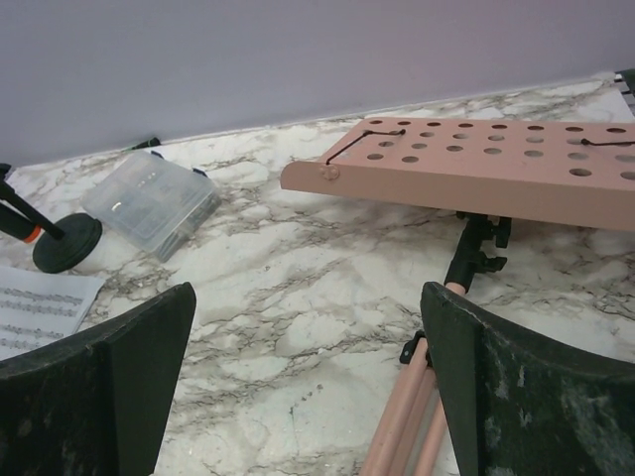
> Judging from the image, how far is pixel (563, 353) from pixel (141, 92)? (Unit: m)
Close to 0.745 m.
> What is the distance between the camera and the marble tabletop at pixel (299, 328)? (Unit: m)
About 0.428 m from the camera.
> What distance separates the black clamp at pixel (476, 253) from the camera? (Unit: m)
0.380 m.
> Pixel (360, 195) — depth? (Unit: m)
Estimated at 0.389 m.
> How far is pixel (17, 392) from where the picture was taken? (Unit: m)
Its depth is about 0.064 m.
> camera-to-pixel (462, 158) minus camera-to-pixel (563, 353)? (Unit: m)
The gap is 0.365 m.
